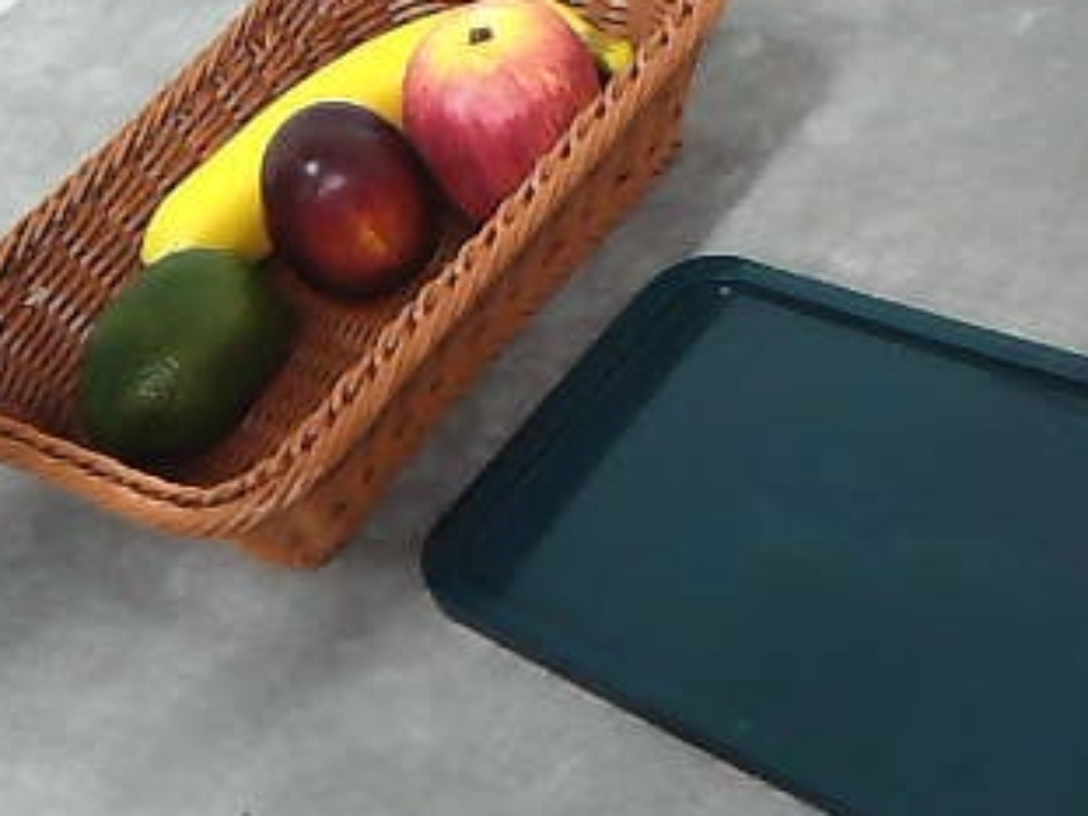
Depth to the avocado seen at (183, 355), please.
52.6 cm.
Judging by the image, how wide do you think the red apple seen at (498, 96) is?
6.9 cm.
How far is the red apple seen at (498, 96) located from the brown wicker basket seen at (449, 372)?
9.6 cm.
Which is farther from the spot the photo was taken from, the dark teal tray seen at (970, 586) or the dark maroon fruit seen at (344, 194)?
The dark maroon fruit.
